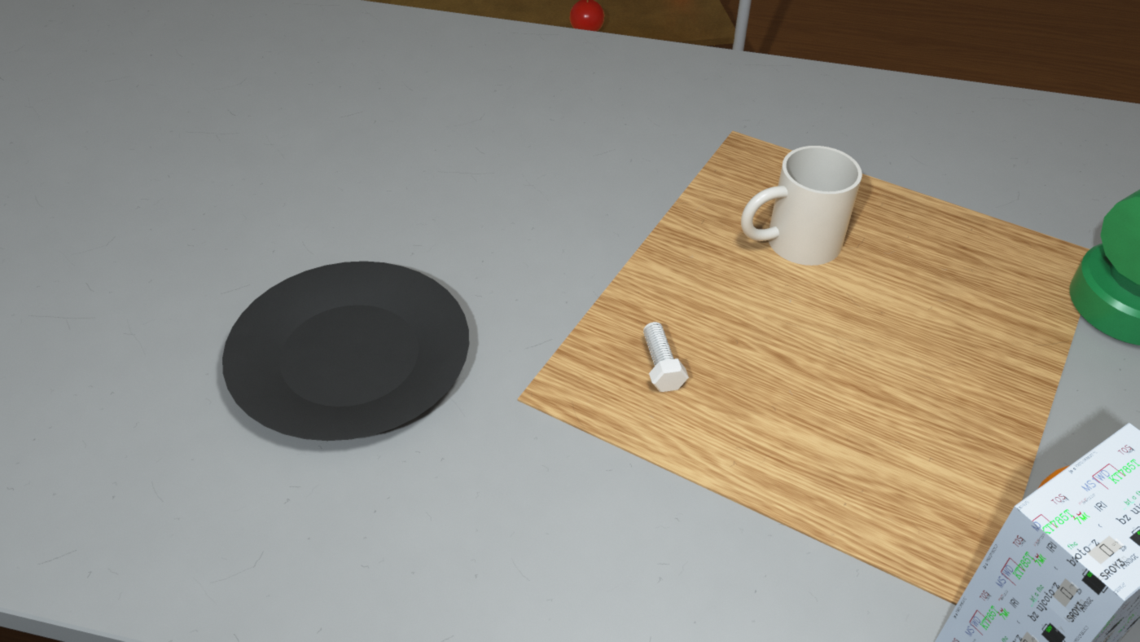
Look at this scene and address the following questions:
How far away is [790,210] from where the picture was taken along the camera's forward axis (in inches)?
33.24

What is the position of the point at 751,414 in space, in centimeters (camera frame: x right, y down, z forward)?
(13.6, 7.0, 75.8)

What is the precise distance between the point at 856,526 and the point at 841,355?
0.522ft

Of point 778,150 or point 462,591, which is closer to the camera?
point 462,591

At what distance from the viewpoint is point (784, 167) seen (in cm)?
84.0

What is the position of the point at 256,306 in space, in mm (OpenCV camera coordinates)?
(-252, -11, 810)

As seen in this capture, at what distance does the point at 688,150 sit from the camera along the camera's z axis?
99.0 cm

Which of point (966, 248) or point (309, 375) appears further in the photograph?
point (966, 248)

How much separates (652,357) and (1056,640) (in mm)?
345

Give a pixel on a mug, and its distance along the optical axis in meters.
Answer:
[806, 211], 0.834 meters

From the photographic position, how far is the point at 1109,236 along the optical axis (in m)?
0.786

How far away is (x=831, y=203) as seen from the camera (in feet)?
2.704

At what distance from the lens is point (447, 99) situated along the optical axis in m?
1.044

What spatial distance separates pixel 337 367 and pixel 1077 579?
0.523 metres

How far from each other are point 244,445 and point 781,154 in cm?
56.8

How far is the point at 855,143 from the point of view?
1.002m

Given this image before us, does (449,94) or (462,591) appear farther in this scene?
(449,94)

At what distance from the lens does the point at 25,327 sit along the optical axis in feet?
2.662
